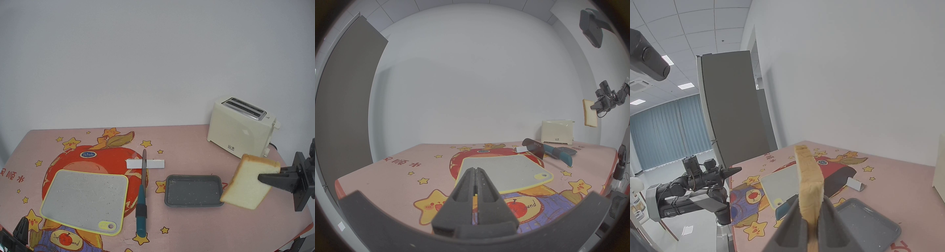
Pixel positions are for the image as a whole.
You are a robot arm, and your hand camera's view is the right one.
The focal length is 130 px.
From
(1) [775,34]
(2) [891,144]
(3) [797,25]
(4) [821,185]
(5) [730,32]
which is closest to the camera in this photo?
(4) [821,185]

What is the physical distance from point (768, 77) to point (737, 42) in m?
2.155

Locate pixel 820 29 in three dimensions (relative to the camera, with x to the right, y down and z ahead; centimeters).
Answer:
(15.6, -53.1, 60.4)

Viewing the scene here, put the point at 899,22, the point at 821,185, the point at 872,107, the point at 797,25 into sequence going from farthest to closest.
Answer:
1. the point at 797,25
2. the point at 872,107
3. the point at 899,22
4. the point at 821,185

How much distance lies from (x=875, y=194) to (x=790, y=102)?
95.8 centimetres

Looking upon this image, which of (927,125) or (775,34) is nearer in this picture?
(927,125)

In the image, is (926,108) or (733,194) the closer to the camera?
(926,108)

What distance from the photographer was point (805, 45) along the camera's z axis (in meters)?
0.757

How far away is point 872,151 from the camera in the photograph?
49.4 cm

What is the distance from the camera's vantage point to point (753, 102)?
1.231 metres

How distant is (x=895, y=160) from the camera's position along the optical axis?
15.27 inches

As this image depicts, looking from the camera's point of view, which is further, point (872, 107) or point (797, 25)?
point (797, 25)

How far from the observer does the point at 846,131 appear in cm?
62.0

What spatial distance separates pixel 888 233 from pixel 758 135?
1207 mm

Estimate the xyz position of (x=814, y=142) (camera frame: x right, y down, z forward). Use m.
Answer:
(0.194, 0.121, 0.920)

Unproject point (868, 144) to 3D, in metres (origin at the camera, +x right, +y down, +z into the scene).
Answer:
(0.359, 0.086, 0.505)

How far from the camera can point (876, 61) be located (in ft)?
1.270

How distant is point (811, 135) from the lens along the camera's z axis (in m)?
0.941

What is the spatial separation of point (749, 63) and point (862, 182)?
4.248 feet

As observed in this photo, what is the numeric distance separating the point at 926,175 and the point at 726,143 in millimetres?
1333

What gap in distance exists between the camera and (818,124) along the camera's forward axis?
0.832m

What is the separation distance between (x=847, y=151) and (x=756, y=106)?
0.925 m

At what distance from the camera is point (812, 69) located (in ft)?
2.473
